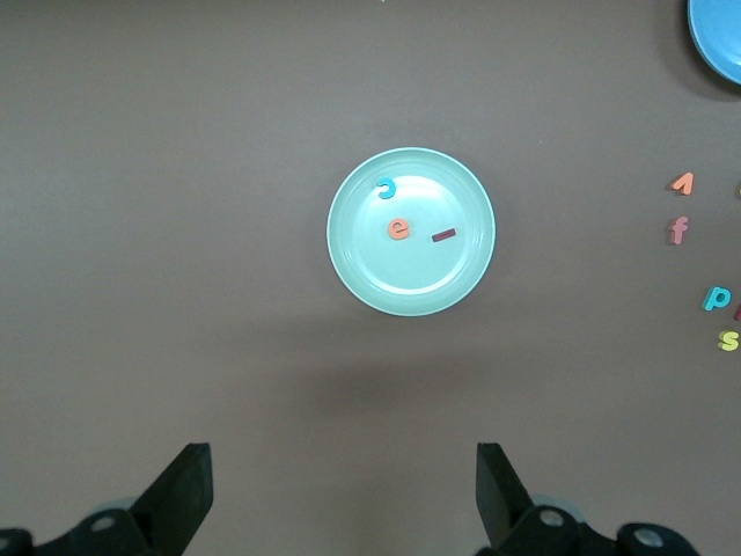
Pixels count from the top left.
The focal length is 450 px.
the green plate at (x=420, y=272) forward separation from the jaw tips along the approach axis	392 mm.
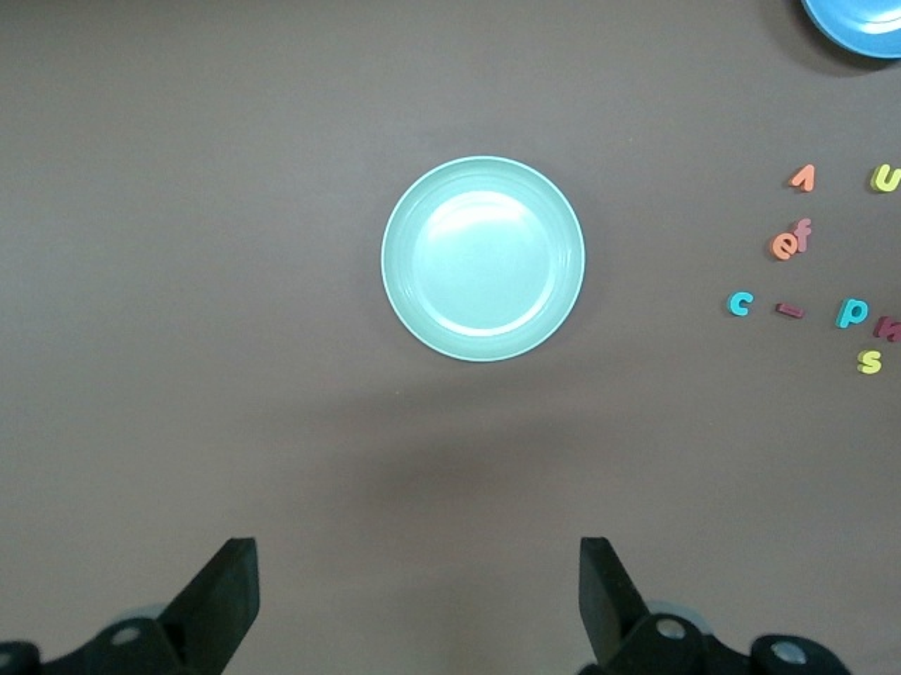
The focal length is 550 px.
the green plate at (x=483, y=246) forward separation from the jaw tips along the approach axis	391 mm.
